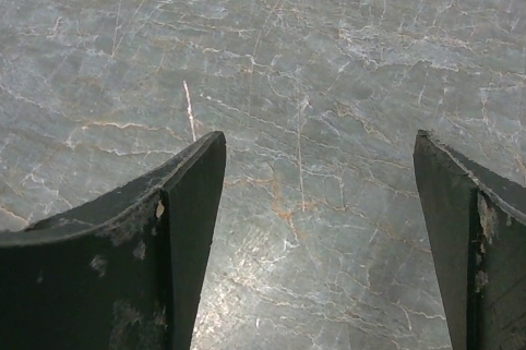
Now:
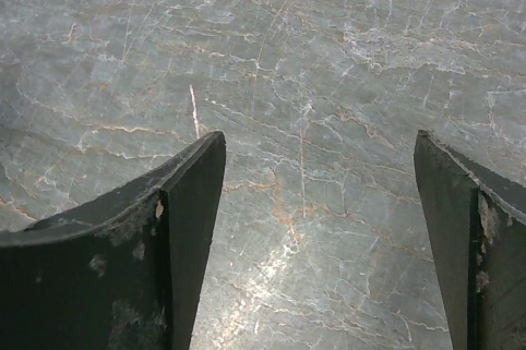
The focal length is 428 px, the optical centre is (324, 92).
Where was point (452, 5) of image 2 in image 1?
[444, 4]
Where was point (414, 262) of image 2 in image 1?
[412, 253]
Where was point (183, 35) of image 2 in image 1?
[176, 30]
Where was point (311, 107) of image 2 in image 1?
[308, 103]
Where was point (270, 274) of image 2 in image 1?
[270, 268]
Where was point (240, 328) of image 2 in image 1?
[241, 323]
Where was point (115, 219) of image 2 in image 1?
on the gripper
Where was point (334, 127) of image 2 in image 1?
[331, 122]
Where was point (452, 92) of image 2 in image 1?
[446, 88]
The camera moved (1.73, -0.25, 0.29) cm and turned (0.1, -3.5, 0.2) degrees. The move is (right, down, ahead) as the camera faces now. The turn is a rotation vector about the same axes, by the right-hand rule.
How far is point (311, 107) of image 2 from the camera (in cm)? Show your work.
Match in image 1: (308, 103)
Lens distortion: small
Corrected for the turn = (308, 103) rotated by (-0.1, 3.5, -0.2) degrees = (334, 104)
Disparity in x = 334 − 311 = 23 px
Pixels from centre = 334 − 324 = 10 px
Depth = (focal length × move right − pixels from centre × move ahead) ÷ disparity = (428 × 1.73 − 10 × 0.29) ÷ 23 = (740.44 − 2.9) ÷ 23 = 737.54 ÷ 23 = 32.1 cm
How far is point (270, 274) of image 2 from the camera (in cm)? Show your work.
Match in image 1: (270, 268)
Lens distortion: small
Corrected for the turn = (270, 268) rotated by (-0.1, 3.5, -0.2) degrees = (297, 268)
Disparity in x = 297 − 270 = 27 px
Pixels from centre = 297 − 324 = -27 px
Depth = (focal length × move right − pixels from centre × move ahead) ÷ disparity = (428 × 1.73 − (-27) × 0.29) ÷ 27 = (740.44 − (-7.83)) ÷ 27 = 748.27 ÷ 27 = 27.7 cm
